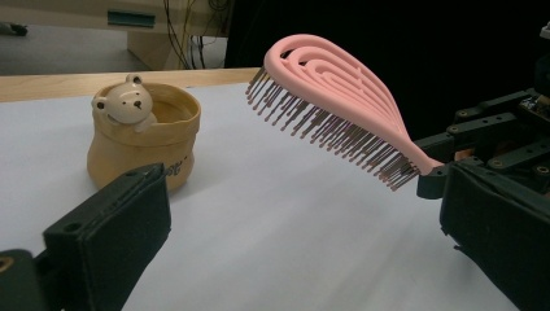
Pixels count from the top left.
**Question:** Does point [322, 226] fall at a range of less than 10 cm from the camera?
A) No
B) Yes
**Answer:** A

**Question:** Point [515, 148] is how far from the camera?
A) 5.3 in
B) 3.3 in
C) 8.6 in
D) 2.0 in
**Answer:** C

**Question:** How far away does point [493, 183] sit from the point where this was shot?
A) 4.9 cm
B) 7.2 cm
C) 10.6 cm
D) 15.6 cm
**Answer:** B

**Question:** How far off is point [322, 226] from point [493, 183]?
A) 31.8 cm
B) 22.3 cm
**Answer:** B

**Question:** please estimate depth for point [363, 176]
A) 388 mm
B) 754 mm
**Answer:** A

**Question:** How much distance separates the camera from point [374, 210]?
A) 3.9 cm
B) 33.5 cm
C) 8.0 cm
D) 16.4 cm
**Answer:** B

